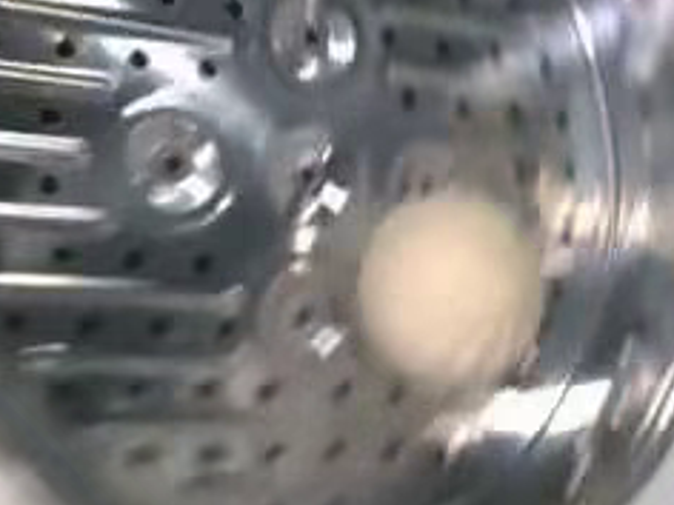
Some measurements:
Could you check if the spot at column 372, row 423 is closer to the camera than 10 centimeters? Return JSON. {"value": false}
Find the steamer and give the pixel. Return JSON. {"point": [161, 155]}
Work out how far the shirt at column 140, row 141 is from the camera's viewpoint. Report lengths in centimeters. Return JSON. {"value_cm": null}
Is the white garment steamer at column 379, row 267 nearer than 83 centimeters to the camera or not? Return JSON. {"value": null}
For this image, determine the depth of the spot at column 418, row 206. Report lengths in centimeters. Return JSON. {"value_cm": 35.3}
